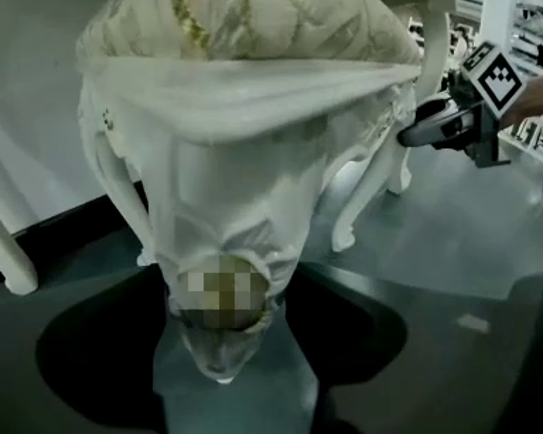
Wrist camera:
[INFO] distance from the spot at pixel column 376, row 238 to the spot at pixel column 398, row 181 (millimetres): 216
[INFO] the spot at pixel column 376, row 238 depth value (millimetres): 587
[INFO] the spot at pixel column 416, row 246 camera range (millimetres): 581
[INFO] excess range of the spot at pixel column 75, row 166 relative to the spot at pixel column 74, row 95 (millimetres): 73
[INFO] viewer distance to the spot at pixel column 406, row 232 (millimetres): 613
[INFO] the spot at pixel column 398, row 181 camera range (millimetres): 661
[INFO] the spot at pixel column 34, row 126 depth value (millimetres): 183
